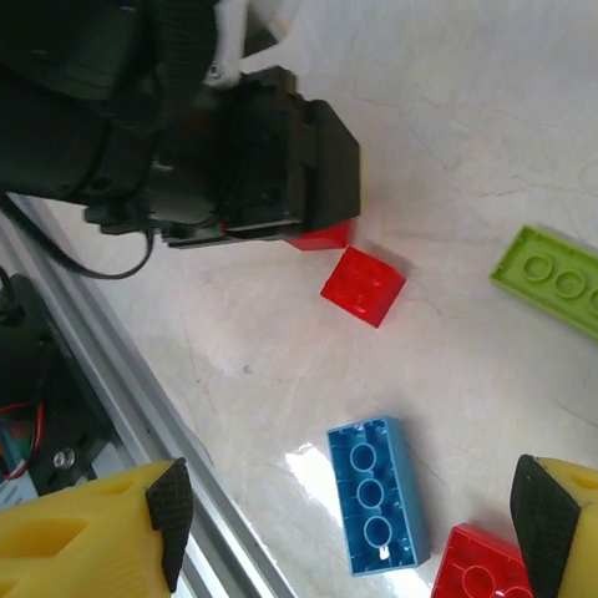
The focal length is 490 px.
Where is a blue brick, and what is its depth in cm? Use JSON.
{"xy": [378, 492], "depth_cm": 22.4}
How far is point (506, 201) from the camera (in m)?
0.253
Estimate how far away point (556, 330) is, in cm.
22.4
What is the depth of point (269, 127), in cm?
18.4
